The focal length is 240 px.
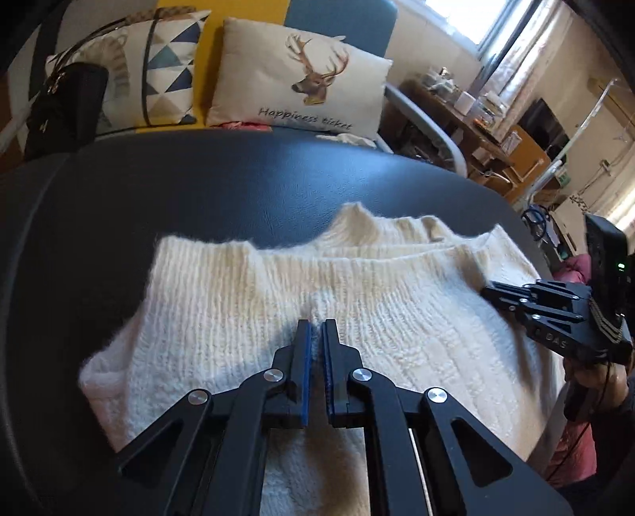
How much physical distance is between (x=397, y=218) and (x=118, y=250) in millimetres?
227

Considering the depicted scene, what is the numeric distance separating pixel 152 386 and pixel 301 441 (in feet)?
0.24

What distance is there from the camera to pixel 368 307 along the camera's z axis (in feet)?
0.46

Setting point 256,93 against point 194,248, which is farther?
point 256,93

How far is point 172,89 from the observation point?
0.38 m

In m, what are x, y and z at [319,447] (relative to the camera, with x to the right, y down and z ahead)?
(0.003, 0.087, 0.093)

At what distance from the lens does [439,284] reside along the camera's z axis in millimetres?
173

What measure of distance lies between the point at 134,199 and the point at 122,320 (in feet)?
0.30

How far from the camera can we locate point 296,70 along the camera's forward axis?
1.482 ft

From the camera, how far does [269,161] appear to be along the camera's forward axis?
202 mm

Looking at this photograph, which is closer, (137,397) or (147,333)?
(137,397)

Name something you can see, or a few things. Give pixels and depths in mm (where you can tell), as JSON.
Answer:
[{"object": "triangle-patterned cushion", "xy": [167, 68]}, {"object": "black handbag", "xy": [64, 107]}, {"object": "cluttered wooden desk", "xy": [468, 120], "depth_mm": 813}, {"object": "dark table", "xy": [167, 191], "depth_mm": 154}, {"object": "sweater", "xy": [246, 294], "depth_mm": 124}, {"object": "deer cushion", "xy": [302, 76], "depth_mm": 464}]

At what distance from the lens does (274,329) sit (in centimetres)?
11.8

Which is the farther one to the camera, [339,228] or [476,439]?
[339,228]

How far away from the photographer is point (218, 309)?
0.12m

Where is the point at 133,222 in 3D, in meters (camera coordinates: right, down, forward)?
(-0.123, -0.030, 0.133)

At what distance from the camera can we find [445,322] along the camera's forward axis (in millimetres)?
151

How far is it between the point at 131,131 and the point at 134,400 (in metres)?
0.64
